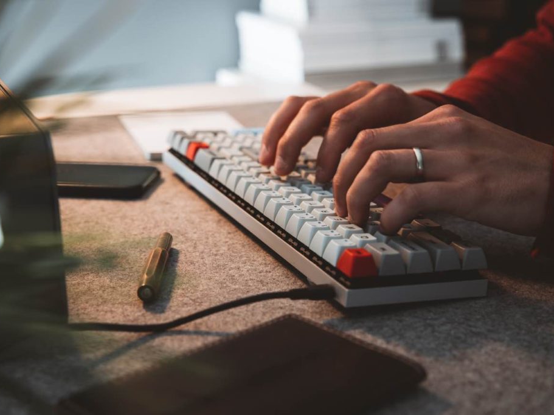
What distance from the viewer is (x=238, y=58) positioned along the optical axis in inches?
77.4

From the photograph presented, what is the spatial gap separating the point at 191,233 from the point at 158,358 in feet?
0.72

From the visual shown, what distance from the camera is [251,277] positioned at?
49 centimetres

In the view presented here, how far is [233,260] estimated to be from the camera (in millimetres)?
522

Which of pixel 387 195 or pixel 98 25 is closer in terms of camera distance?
pixel 98 25

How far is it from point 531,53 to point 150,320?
0.78 m

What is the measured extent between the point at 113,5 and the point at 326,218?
266 millimetres

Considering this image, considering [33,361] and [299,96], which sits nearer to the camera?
[33,361]

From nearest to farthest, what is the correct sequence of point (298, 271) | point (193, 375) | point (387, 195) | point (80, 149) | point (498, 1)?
point (193, 375), point (298, 271), point (387, 195), point (80, 149), point (498, 1)

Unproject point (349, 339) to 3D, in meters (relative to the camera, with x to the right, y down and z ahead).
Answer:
(0.04, 0.08, 0.38)

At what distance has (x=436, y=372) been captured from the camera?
364 mm

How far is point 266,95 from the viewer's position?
1223 millimetres

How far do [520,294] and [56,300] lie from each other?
33cm

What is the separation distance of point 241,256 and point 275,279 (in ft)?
0.18

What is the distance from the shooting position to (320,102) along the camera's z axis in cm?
68

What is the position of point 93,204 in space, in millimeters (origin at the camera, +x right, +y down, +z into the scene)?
(-191, -3, 663)

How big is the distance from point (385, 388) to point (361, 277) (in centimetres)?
11

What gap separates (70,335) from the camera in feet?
1.27

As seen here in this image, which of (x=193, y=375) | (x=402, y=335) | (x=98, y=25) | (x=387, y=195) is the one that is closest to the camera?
(x=98, y=25)

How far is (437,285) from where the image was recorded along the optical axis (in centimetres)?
45

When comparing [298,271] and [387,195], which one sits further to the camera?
[387,195]

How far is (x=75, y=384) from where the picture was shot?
0.34 m

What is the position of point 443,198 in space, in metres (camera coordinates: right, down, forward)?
(0.13, -0.01, 0.49)
